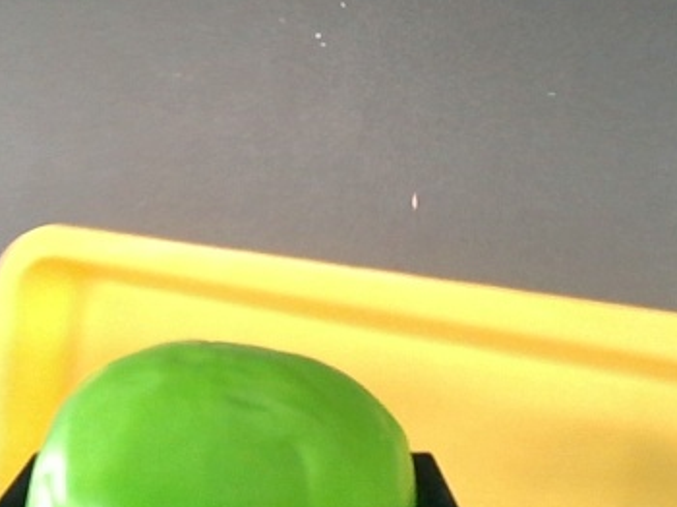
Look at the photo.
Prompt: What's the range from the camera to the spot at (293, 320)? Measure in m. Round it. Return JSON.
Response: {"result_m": 0.30}

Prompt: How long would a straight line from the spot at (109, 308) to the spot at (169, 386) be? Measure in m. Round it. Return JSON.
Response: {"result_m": 0.21}

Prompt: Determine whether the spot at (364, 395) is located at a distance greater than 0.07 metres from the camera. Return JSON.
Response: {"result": true}

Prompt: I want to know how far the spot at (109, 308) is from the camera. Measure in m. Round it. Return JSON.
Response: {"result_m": 0.33}

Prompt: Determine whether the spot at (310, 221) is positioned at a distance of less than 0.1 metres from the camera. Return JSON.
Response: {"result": false}

